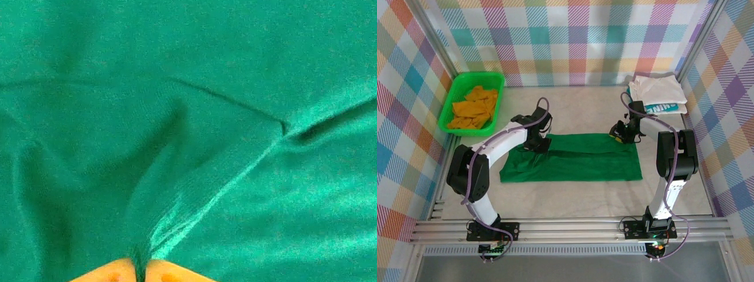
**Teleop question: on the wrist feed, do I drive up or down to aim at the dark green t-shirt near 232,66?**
Up

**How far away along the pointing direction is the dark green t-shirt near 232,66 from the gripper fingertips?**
Around 0.084 m

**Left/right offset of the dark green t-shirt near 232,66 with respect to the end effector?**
0.041 m to the right

